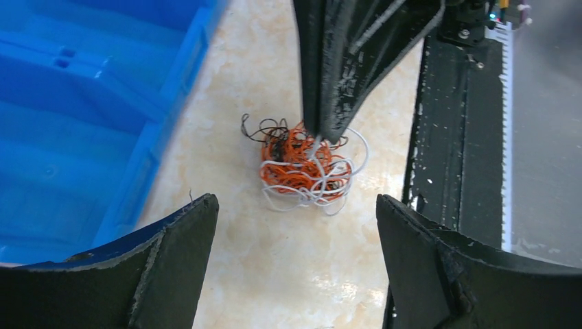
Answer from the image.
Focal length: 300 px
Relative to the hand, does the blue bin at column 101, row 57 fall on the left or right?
Should be left.
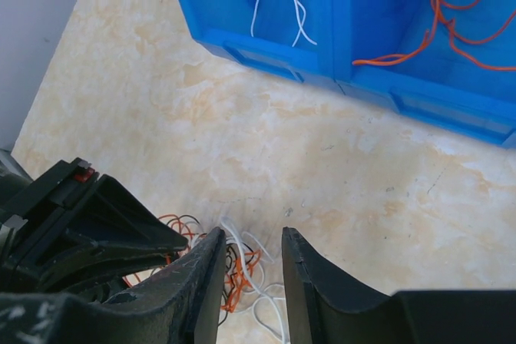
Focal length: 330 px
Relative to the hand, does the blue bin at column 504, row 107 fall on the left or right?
Should be right.
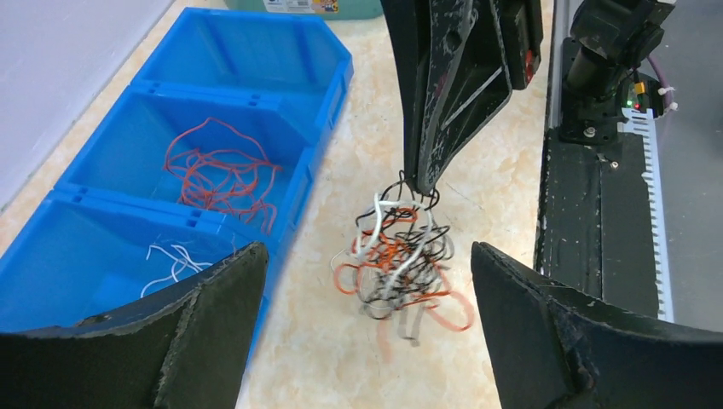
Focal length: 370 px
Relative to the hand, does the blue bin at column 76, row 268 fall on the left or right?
Should be left.
